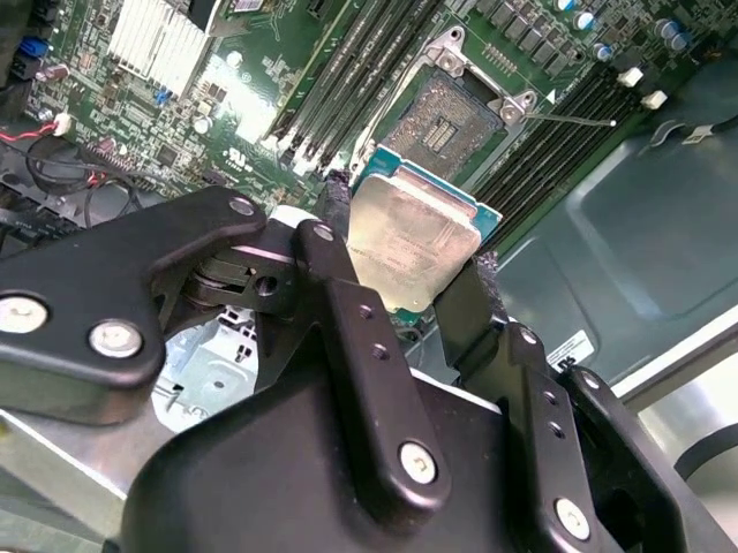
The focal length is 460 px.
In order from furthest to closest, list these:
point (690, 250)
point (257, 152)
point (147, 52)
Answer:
1. point (257, 152)
2. point (147, 52)
3. point (690, 250)

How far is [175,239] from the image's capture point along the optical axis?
0.083 m

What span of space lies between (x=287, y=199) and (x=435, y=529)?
265mm

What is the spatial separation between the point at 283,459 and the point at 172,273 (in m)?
0.040

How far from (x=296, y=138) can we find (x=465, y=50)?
108mm

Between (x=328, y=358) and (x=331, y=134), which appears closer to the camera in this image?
(x=328, y=358)

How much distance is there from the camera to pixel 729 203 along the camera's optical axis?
19.4 cm

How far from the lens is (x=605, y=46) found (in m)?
0.241

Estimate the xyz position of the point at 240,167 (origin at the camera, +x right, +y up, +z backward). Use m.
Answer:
(-0.082, 0.069, -0.295)

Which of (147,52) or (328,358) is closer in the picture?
(328,358)

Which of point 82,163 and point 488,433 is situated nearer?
point 488,433

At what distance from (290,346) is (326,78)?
8.08 inches

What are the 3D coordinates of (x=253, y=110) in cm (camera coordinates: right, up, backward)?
(-6.8, 9.9, -27.4)

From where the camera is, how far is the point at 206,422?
61mm

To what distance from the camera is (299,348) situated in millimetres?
92

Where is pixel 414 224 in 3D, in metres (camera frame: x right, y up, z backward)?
(0.015, 0.015, -0.140)

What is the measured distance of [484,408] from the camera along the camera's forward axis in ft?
0.301

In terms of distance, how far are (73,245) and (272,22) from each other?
8.75 inches

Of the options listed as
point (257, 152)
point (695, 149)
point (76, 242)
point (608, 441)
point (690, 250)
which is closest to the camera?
point (76, 242)

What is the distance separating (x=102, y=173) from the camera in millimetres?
298

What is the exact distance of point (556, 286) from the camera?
25.8 cm

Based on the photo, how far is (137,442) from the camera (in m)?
0.061

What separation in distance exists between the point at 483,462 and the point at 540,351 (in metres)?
0.048
